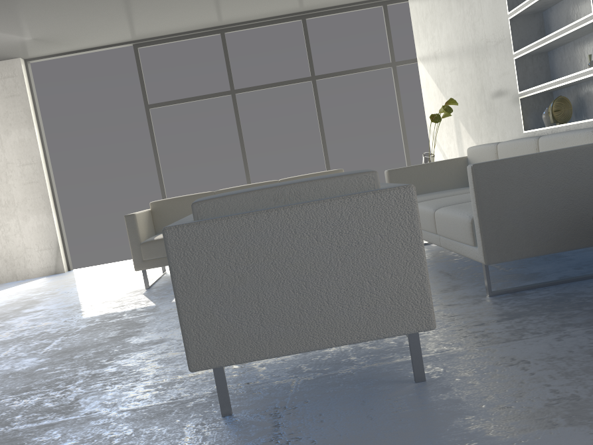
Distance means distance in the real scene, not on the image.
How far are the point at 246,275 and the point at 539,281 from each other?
5.39ft

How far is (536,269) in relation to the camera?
2.99 m

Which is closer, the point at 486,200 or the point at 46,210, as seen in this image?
the point at 486,200

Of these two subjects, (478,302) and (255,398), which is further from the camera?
(478,302)

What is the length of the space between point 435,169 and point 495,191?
181 cm

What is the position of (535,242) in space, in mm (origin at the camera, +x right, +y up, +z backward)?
(1027, -85, -2560)

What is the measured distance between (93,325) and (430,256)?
7.04ft

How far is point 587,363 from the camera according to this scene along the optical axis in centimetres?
172

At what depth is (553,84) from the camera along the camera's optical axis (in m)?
3.39

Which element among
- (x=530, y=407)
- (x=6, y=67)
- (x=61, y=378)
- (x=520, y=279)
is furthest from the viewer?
(x=6, y=67)

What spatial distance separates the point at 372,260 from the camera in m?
1.73

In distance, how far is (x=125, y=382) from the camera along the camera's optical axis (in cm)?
226

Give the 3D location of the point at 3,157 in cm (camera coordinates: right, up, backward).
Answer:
(-336, 74, -669)

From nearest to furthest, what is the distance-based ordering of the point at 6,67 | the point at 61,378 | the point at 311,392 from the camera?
the point at 311,392 → the point at 61,378 → the point at 6,67

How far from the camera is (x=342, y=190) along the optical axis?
5.81 feet

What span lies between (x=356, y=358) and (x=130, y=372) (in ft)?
3.11

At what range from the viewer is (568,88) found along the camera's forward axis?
3.66 m

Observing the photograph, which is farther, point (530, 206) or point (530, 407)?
point (530, 206)

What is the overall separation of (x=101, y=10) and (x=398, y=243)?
4835mm

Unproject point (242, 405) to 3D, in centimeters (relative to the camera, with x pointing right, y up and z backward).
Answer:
(-17, -57, -183)

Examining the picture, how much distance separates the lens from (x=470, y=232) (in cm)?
265

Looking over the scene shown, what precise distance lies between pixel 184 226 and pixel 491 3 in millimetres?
3214

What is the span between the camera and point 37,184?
6731 mm
